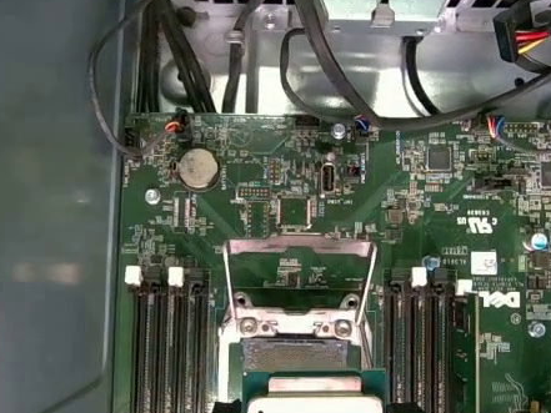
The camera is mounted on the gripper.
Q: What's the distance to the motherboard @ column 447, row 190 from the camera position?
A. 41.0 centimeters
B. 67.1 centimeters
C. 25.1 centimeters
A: C.
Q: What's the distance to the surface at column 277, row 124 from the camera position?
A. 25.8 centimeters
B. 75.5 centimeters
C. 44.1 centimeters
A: A.
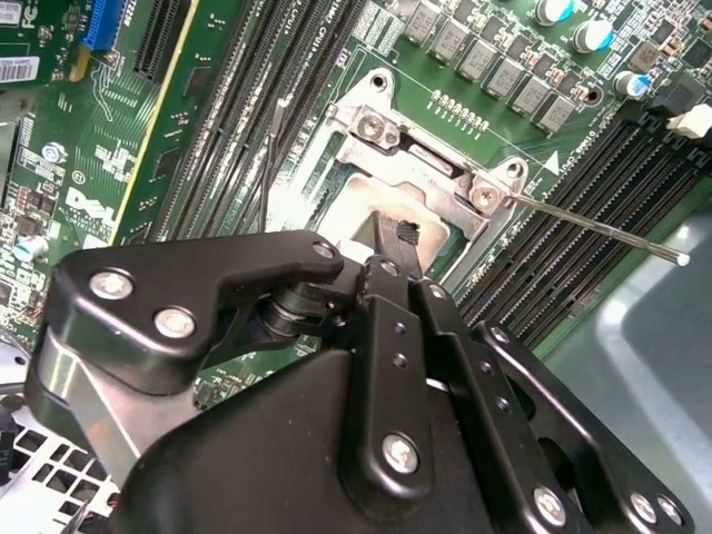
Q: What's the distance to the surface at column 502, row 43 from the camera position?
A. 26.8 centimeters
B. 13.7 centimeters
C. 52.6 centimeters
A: B.
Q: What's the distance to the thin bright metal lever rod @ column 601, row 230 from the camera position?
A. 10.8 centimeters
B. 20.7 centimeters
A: A.
